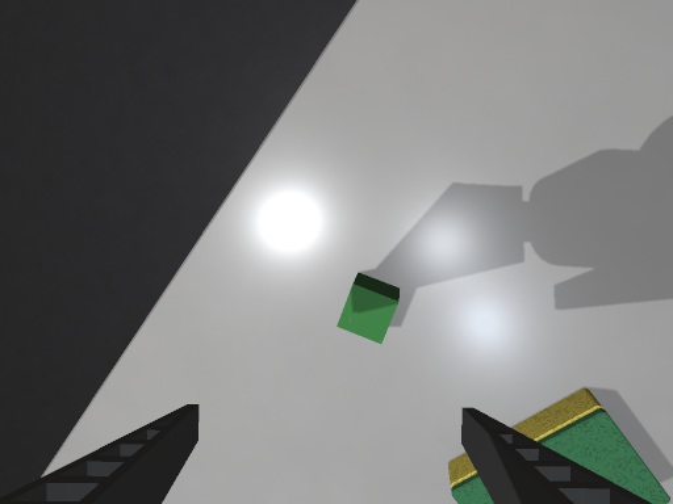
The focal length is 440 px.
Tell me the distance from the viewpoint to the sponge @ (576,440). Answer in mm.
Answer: The depth is 271 mm.
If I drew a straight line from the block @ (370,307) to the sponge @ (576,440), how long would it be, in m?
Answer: Close to 0.149 m.
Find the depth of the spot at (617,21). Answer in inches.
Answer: Roughly 10.0 in from the viewpoint.
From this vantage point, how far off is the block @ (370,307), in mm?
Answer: About 277 mm from the camera.
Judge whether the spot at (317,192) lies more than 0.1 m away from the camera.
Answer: yes
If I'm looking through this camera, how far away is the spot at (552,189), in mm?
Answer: 276 mm from the camera.
